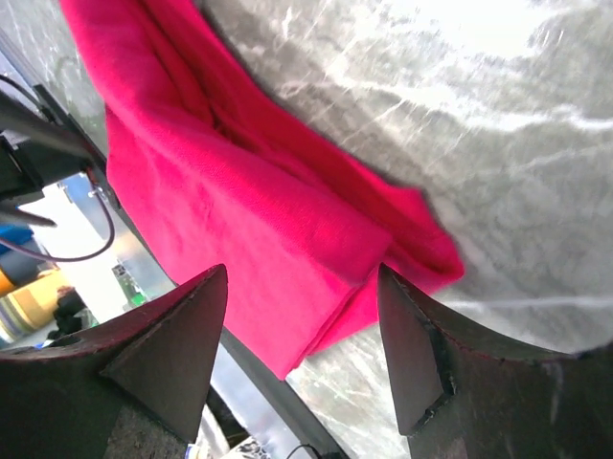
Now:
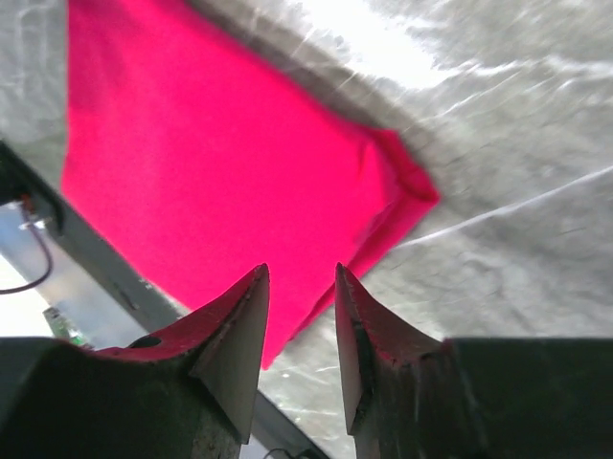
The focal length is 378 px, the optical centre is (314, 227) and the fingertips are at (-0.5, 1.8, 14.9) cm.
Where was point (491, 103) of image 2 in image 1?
[590, 168]
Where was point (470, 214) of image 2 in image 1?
[538, 295]
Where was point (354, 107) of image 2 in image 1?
[394, 146]
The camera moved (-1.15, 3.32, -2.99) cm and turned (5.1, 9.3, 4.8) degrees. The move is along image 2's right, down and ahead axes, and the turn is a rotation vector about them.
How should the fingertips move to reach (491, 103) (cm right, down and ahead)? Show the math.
In image 1: (590, 168)
Lens distortion: small
Corrected for the turn = (590, 168) rotated by (-5.1, -9.3, -4.8) degrees = (499, 188)
Disparity in y = 188 - 103 = 85 px
Pixels from centre = 188 - 227 = -39 px
Depth = (focal length × move down - pixels from centre × move ahead) / disparity = (378 × 3.32 - (-39) × (-2.99)) / 85 = (1254.96 - 116.61) / 85 = 1138.35 / 85 = 13.4 cm
Right of the camera = (x - centre x) × depth / focal length = (491 - 314) × 13.4 / 378 = 6.3 cm
Down from the camera = (y - centre y) × depth / focal length = (103 - 227) × 13.4 / 378 = -4.4 cm
From the fingertips = (right, down, depth) - fingertips = (6.3, -4.4, 13.4) - (-0.5, 1.8, 14.9) = (6.8, -6.2, -1.5) cm
Is that point where the fingertips would close? no
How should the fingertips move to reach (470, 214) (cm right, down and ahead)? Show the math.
In image 1: (538, 295)
Lens distortion: small
Corrected for the turn = (538, 295) rotated by (-5.1, -9.3, -4.8) degrees = (471, 308)
Disparity in y = 308 - 214 = 94 px
Pixels from centre = 308 - 227 = 81 px
Depth = (focal length × move down - pixels from centre × move ahead) / disparity = (378 × 3.32 - 81 × (-2.99)) / 94 = (1254.96 - (-242.19)) / 94 = 1497.15 / 94 = 15.9 cm
Right of the camera = (x - centre x) × depth / focal length = (470 - 314) × 15.9 / 378 = 6.6 cm
Down from the camera = (y - centre y) × depth / focal length = (214 - 227) × 15.9 / 378 = -0.5 cm
From the fingertips = (right, down, depth) - fingertips = (6.6, -0.5, 15.9) - (-0.5, 1.8, 14.9) = (7.1, -2.3, 1.0) cm
Is that point where the fingertips would close? no
